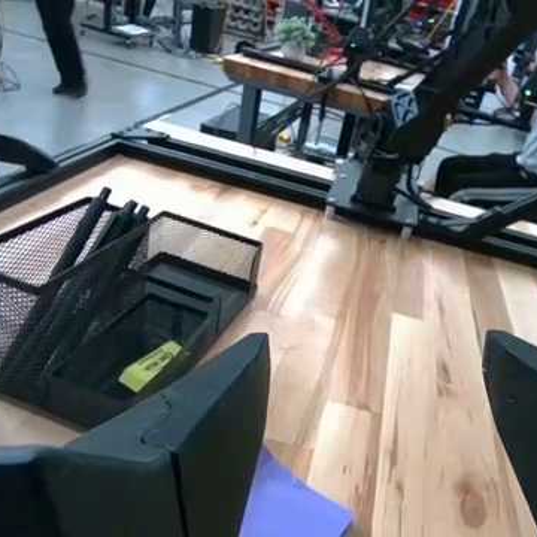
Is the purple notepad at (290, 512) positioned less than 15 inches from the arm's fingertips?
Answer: yep
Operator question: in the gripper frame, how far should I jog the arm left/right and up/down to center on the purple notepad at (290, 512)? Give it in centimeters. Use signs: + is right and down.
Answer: [-4.2, 17.9]
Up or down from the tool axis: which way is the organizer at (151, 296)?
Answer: down
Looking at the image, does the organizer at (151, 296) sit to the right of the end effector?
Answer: nope
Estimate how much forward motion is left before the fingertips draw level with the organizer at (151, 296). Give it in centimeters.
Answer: 25.0
